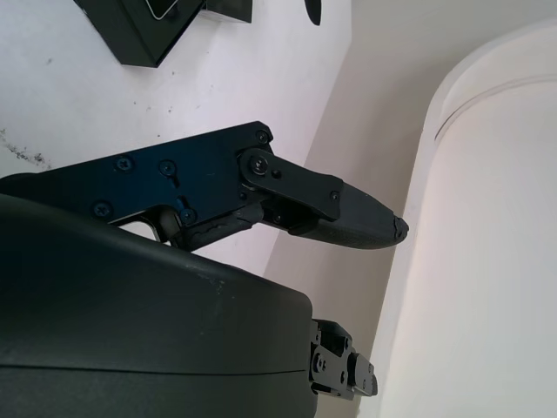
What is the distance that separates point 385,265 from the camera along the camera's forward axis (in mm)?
958

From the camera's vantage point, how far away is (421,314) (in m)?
0.842

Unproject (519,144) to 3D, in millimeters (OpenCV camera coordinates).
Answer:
(675, -192, 981)

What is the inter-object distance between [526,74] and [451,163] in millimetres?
379

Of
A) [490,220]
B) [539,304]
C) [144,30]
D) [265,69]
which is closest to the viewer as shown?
[144,30]

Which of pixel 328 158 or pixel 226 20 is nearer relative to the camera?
pixel 226 20

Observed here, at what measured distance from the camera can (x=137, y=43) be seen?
0.243m

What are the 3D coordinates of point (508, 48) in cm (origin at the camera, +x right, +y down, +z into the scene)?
(61.5, -44.7, 93.5)

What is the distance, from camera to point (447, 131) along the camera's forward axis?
1.054 meters

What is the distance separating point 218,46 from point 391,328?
593 millimetres

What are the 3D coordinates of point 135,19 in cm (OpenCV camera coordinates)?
(-10.2, -13.0, 23.0)

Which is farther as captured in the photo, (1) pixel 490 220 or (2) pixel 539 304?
(1) pixel 490 220

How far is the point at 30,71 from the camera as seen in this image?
21.3 cm

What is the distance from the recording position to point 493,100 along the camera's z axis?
107.4cm

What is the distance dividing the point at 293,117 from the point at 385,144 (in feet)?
1.832

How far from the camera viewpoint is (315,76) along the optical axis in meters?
0.715

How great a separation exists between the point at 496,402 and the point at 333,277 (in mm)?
463

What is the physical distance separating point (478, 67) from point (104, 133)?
39.82 inches

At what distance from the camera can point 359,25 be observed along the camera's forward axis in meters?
1.332

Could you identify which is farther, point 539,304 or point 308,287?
point 308,287

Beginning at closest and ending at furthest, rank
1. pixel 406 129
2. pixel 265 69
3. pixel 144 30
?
1. pixel 144 30
2. pixel 265 69
3. pixel 406 129

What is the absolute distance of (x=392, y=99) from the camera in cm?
117.9

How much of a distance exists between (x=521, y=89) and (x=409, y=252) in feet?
2.422
